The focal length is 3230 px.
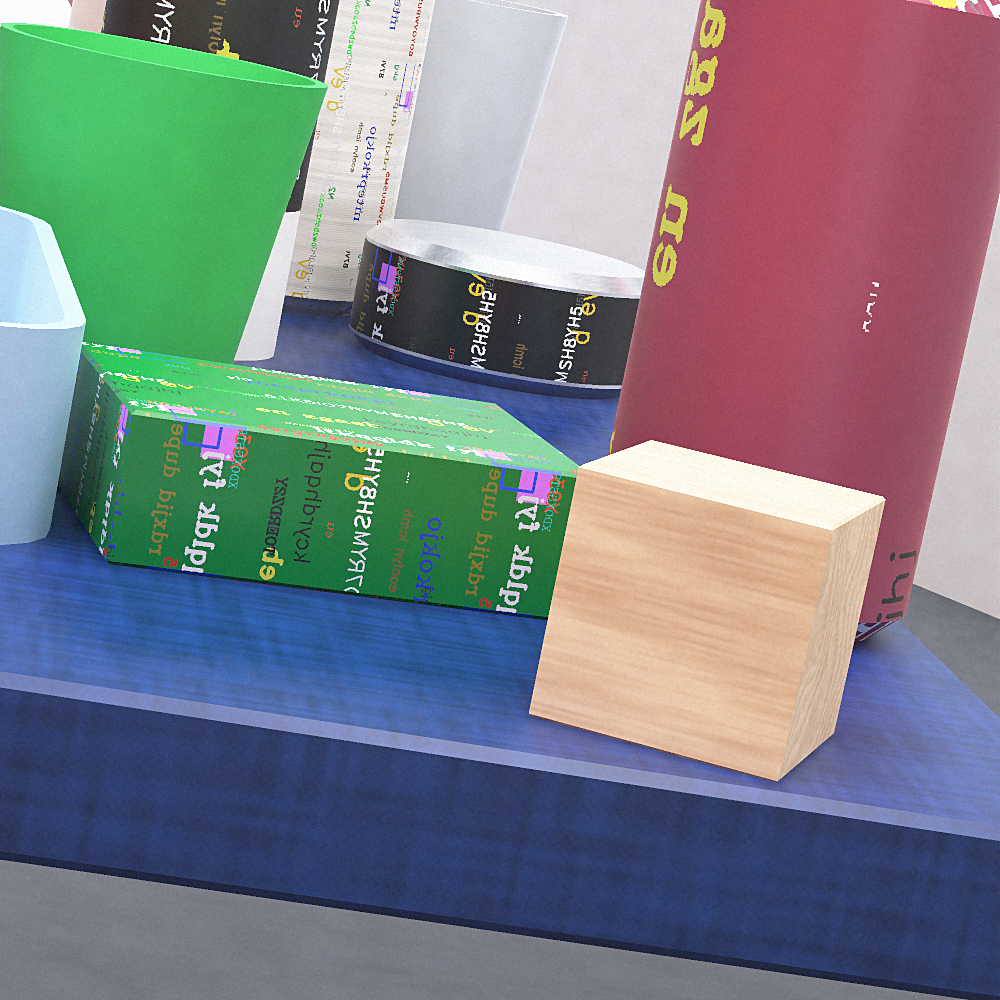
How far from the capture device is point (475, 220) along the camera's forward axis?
1.025 meters

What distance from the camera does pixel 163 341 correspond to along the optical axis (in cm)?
76.1

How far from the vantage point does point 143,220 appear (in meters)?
0.748

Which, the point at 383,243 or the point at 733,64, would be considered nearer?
the point at 733,64

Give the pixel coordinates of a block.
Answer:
(706, 607)

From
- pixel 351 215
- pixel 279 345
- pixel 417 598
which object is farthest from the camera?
pixel 351 215

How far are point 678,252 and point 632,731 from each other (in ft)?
0.440

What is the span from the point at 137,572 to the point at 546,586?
0.078 m

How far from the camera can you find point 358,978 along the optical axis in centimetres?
242.0

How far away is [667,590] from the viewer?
526 mm

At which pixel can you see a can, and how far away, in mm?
[496, 308], 884 mm

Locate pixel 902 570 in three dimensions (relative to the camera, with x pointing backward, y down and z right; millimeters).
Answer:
(-643, 14, 80)

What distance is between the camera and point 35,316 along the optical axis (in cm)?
67.3

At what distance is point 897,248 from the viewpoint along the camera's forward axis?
0.618 m

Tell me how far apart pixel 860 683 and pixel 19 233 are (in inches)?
9.24

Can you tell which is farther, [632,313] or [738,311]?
[632,313]

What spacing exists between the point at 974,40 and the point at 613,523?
0.144 metres

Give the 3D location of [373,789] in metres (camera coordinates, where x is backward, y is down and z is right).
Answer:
(-0.509, 0.046, -0.020)

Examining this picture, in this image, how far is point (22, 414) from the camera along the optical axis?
1.902 ft
